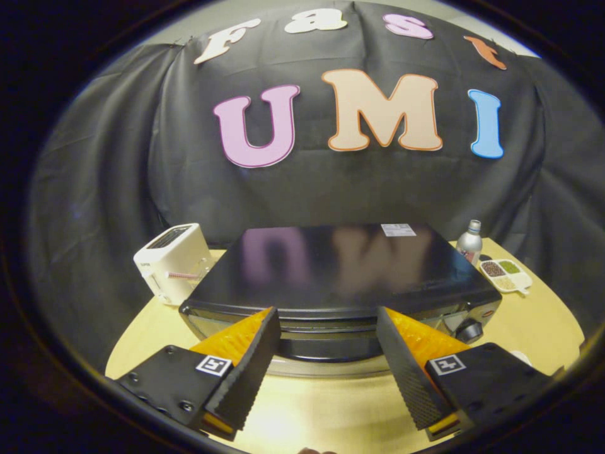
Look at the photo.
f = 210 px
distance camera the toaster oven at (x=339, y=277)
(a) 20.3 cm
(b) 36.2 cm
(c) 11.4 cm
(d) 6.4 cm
a
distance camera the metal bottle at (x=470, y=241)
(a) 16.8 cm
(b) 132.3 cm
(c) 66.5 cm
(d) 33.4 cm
d
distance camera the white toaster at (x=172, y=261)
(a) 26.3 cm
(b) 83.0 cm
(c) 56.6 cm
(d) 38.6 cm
d
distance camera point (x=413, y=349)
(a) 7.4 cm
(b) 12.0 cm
a
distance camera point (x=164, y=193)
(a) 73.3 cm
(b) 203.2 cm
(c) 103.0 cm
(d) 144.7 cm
a
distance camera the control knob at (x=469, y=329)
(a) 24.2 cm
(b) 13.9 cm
b
